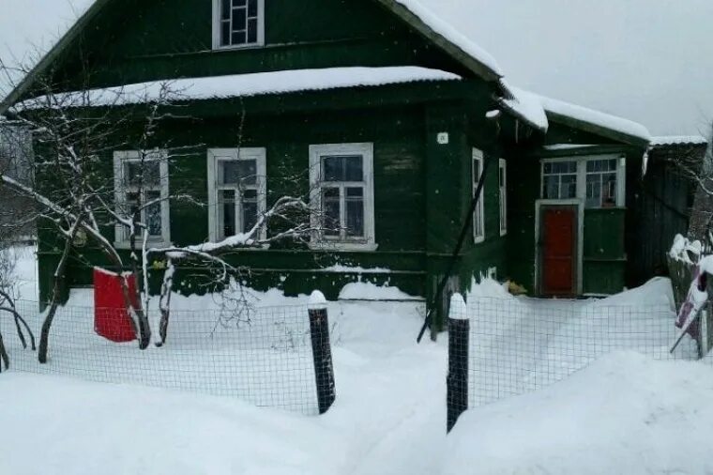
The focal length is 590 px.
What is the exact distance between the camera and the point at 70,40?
909 cm

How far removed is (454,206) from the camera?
809 cm

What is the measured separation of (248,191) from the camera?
929cm

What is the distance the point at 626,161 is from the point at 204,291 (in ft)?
29.3

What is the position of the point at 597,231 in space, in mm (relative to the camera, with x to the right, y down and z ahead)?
(4787, -121, 11766)

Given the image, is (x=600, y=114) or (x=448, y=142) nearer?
(x=448, y=142)

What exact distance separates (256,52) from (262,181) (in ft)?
6.51

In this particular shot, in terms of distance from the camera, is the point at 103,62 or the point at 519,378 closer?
the point at 519,378

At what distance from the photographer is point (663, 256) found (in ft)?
42.0

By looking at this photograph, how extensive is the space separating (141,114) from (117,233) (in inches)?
83.5

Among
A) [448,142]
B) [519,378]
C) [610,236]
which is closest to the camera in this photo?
[519,378]

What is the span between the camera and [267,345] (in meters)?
7.65

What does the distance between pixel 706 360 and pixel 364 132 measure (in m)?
5.27

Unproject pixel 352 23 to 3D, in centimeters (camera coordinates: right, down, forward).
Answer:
(-6, -310, 858)

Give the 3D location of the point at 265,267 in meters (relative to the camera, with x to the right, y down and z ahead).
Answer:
(-1.39, 0.45, 9.10)

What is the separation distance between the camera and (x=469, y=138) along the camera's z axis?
870 cm

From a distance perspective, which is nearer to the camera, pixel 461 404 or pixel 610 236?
pixel 461 404

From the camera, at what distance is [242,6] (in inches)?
366

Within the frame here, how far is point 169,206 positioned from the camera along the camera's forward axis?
31.4 ft

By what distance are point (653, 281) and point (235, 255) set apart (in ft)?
25.5

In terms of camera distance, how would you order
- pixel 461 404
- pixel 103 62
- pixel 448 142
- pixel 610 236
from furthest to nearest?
pixel 610 236 > pixel 103 62 > pixel 448 142 > pixel 461 404

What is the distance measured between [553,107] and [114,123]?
8162mm

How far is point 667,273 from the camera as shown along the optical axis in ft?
41.5
